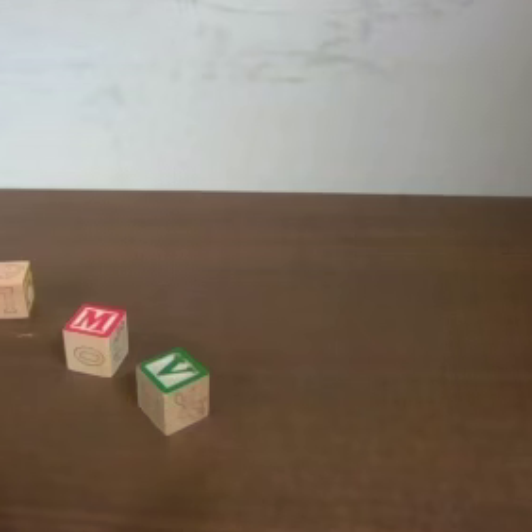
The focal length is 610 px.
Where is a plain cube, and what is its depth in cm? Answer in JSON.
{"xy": [6, 280], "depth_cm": 41.6}
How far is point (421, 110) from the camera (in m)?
0.578
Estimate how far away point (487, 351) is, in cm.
39.9
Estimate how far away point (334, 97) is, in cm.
57.4
